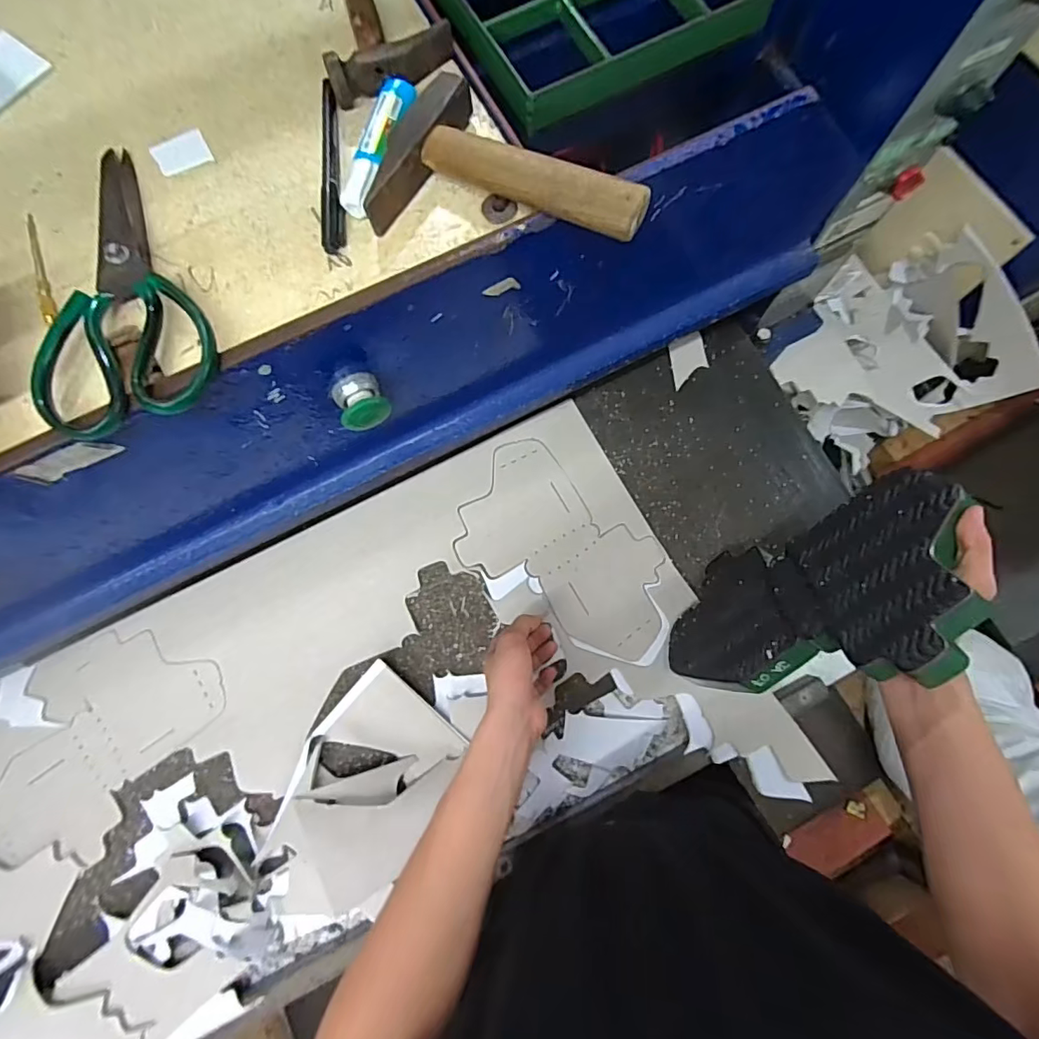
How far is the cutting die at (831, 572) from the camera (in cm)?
47.6
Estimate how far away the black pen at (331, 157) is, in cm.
35.1
